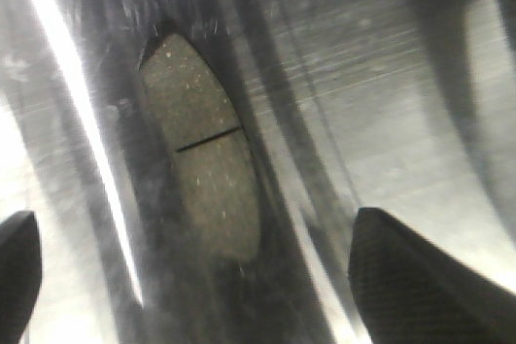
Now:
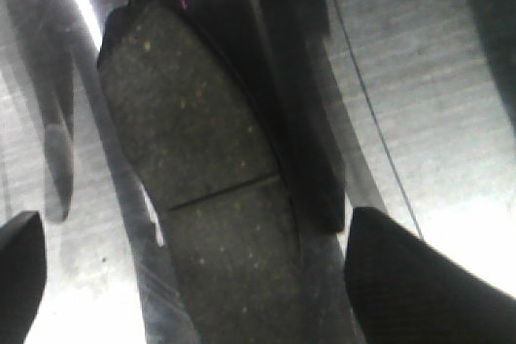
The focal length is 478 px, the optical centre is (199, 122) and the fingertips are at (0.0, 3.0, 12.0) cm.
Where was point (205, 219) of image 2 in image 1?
[200, 155]
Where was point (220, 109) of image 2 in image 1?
[208, 89]
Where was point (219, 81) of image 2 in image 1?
[207, 73]
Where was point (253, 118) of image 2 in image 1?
[226, 95]
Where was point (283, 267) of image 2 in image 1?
[246, 185]
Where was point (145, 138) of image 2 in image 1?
[166, 106]
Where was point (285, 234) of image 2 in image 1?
[246, 164]
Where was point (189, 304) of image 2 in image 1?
[189, 211]
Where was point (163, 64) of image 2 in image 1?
[177, 64]
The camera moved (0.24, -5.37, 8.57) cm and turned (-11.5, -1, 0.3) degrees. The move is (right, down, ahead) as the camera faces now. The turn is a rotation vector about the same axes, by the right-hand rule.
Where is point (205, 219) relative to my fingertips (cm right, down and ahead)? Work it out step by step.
Same point in image 1: (200, 155)
Lens distortion: small
With the camera's turn undone = (200, 155) rotated by (11.5, 1, -0.3) degrees = (208, 59)
Parallax in y = 59 - 219 = -160 px
Pixels from centre = 59 - 122 = -63 px
Depth = (focal length * move down - pixels from centre * move ahead) / parallax = (478 * (-5.37) - (-63) * 8.57) / (-160) = (-2566.86 - (-539.91)) / (-160) = -2026.95 / (-160) = 12.7 cm
Right of the camera = (x - centre x) * depth / focal length = (205 - 199) * 12.7 / 478 = 0.2 cm
Down from the camera = (y - centre y) * depth / focal length = (219 - 122) * 12.7 / 478 = 2.6 cm
From the fingertips = (right, down, depth) - fingertips = (0.2, 2.6, 12.7) - (0.0, 3.0, 12.0) = (0.2, -0.4, 0.7) cm
Between the fingers? maybe
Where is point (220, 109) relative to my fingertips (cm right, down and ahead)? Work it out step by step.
Same point in image 1: (208, 89)
Lens distortion: small
With the camera's turn undone = (208, 89) rotated by (11.5, 1, -0.3) degrees = (216, -10)
Parallax in y = -10 - 109 = -119 px
Pixels from centre = -10 - 122 = -132 px
Depth = (focal length * move down - pixels from centre * move ahead) / parallax = (478 * (-5.37) - (-132) * 8.57) / (-119) = (-2566.86 - (-1131.24)) / (-119) = -1435.62 / (-119) = 12.1 cm
Right of the camera = (x - centre x) * depth / focal length = (220 - 199) * 12.1 / 478 = 0.5 cm
Down from the camera = (y - centre y) * depth / focal length = (109 - 122) * 12.1 / 478 = -0.3 cm
From the fingertips = (right, down, depth) - fingertips = (0.5, -0.3, 12.1) - (0.0, 3.0, 12.0) = (0.5, -3.3, 0.1) cm
Between the fingers? no
